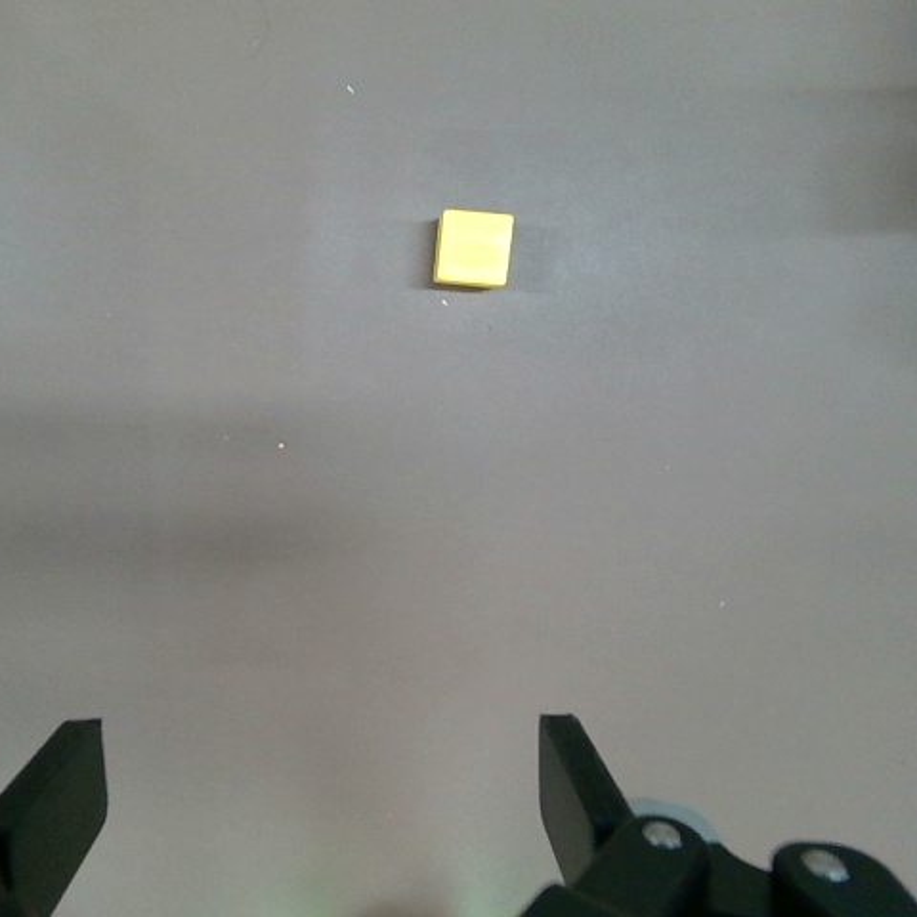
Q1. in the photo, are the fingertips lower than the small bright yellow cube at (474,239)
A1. yes

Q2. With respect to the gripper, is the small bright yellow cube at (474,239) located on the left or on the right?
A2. right

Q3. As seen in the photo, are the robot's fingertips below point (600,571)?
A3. yes

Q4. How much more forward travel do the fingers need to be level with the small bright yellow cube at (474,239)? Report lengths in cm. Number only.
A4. 37.4

